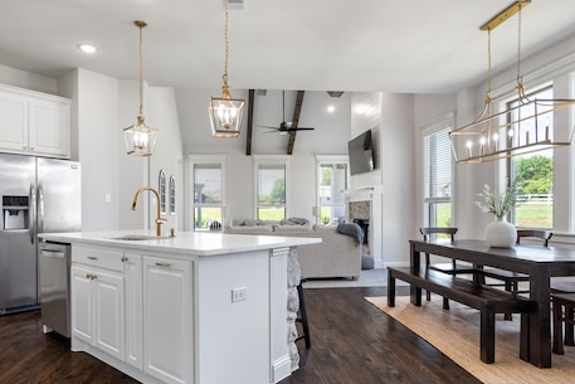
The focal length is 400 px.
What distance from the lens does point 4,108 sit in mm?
4205

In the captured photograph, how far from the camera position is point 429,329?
365cm

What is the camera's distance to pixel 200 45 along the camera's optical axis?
13.8 ft

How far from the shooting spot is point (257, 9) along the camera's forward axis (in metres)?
3.49

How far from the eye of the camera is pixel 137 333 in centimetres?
238

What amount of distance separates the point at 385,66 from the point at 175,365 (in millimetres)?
4101

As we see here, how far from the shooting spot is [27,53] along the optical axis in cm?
428

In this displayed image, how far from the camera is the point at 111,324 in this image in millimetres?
2583

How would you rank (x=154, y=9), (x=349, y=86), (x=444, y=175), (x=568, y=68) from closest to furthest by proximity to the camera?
(x=154, y=9) < (x=568, y=68) < (x=349, y=86) < (x=444, y=175)

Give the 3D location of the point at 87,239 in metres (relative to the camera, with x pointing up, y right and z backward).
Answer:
(-0.34, -1.43, -2.74)

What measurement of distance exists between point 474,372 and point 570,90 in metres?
3.19

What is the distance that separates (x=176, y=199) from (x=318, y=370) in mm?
7693

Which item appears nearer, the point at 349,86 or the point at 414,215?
the point at 349,86

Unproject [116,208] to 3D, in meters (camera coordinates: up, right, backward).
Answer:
(-0.22, -2.31, -5.20)

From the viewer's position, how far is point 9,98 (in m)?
4.25

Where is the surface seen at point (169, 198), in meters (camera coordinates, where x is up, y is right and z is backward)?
(-0.15, -2.62, -8.60)

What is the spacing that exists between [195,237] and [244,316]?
0.80 metres

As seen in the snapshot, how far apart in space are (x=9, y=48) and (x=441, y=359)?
5.10 metres

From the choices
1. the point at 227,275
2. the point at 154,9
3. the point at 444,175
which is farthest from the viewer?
the point at 444,175

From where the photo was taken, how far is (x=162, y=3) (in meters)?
3.34

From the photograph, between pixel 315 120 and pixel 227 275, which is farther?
pixel 315 120

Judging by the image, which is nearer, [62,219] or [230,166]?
[62,219]

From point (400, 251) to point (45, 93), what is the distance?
6153 mm
